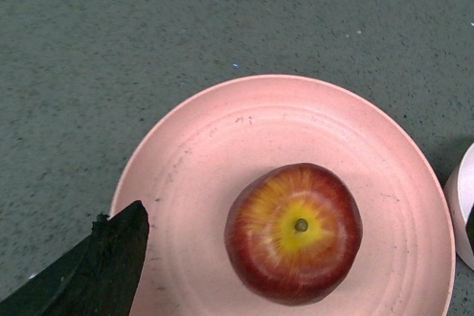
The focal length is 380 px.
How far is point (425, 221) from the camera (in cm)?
26.9
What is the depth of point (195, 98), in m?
0.276
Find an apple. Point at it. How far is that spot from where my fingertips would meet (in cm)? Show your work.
Where the fingertips would meet: pixel (306, 215), depth ≈ 10.2 cm
Apple: pixel (292, 235), depth ≈ 19.8 cm
Forward = object depth − fingertip depth = 19.8 − 10.2 = 9.6 cm
Right of the fingertips ≈ 0.3 cm
Down from the fingertips ≈ 2.8 cm
Distance = √(forward² + right² + down²) = √(9.6² + 0.3² + 2.8²) = 10.0 cm
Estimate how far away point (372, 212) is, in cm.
28.1
